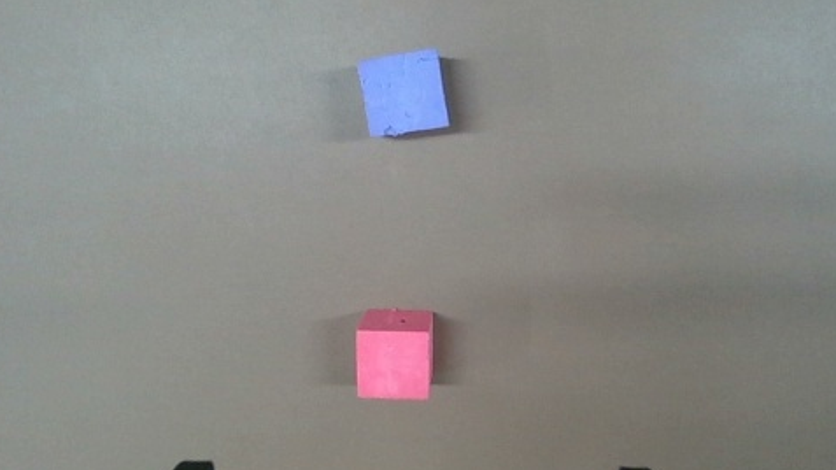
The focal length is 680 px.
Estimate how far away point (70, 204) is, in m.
0.596
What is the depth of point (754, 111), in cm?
57.6
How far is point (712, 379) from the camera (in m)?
0.621
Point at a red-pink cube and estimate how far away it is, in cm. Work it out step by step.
Pixel: (396, 356)
Edge pixels: (394, 309), (394, 398)
Apparent span = 398 - 309 = 89 px
Real span ≈ 7.8 cm
Depth = focal length * real span / apparent span = 680 * 7.8 / 89 = 59.6 cm
